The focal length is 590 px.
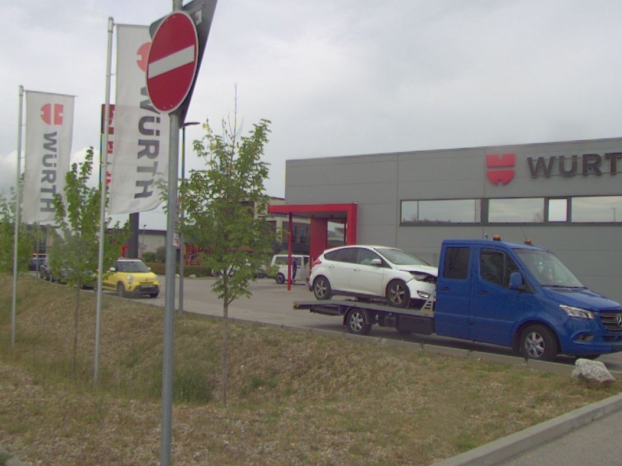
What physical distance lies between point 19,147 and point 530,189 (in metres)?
20.1

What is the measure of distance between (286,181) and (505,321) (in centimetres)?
2089

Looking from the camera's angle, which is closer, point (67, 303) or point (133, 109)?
point (133, 109)

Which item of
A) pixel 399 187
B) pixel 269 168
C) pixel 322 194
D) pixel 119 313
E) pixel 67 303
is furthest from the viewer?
pixel 322 194

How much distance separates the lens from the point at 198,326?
1633 centimetres

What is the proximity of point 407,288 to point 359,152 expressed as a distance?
55.0 feet

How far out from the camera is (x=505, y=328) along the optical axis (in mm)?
11400

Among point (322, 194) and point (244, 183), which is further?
point (322, 194)

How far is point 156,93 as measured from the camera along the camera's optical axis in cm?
381

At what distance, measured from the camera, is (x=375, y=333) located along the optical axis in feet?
47.4

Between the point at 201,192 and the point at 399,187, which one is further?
the point at 399,187

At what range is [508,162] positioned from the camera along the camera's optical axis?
1032 inches

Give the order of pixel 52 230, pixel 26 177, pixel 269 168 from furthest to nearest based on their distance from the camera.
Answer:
1. pixel 26 177
2. pixel 52 230
3. pixel 269 168

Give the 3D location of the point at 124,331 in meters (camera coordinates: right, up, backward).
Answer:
(-5.85, -2.97, -18.01)

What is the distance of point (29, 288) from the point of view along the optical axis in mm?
32196

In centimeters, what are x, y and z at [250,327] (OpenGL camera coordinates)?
(-164, -242, -1553)

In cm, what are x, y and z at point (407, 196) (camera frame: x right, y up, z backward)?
(451, 165, -2827)

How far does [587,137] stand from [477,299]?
52.8 ft

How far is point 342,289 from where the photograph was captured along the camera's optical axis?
15.1 metres

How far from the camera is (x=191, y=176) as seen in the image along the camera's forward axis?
10.6 metres

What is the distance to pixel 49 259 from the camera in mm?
14310

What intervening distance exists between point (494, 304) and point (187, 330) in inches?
333

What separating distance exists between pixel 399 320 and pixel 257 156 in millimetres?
5345
